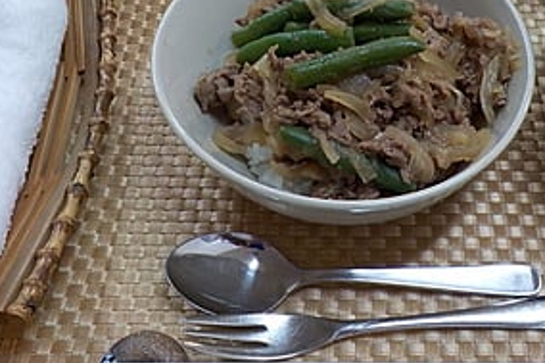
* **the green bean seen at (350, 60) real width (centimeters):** 1.1
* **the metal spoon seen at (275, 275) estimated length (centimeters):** 14.5
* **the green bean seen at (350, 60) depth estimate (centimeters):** 53.5
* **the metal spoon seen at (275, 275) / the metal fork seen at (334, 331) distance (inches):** 1.3
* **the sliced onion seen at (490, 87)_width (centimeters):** 0.7
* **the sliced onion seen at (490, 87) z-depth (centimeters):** 54.7
